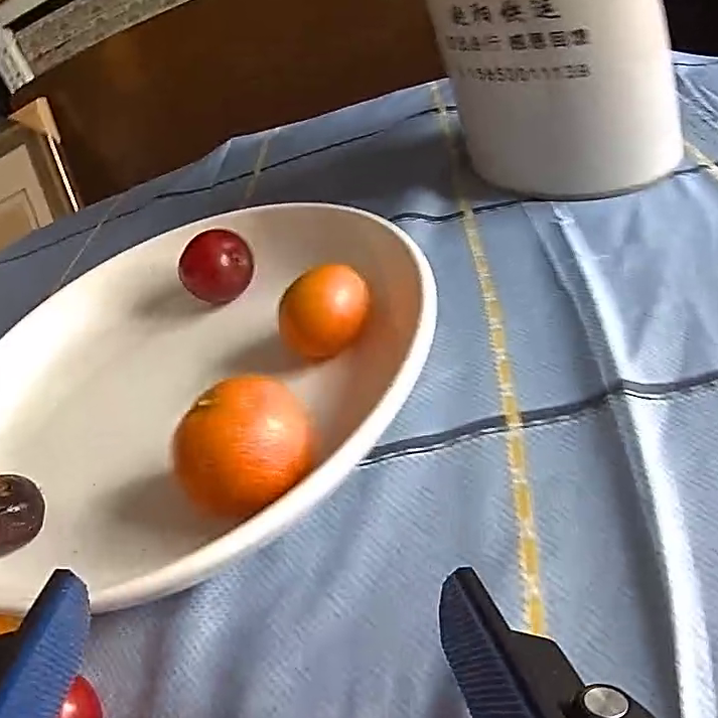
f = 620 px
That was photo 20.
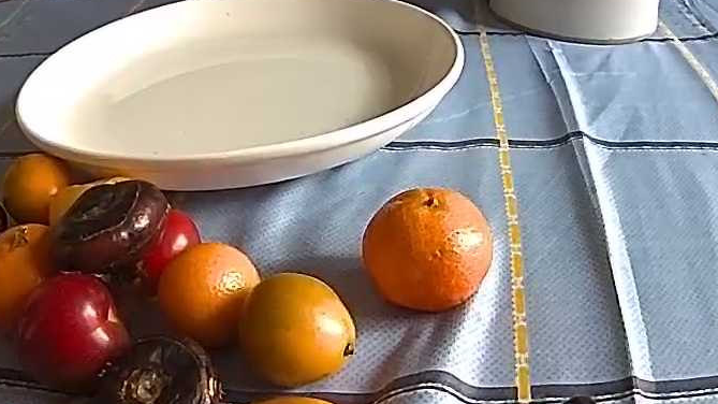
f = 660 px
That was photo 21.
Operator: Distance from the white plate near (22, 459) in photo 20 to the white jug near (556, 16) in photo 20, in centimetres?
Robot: 34.7 cm
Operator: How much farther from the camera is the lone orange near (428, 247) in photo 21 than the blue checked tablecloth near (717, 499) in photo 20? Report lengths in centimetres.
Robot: 7.1 cm
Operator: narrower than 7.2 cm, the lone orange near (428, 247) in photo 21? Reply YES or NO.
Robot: YES
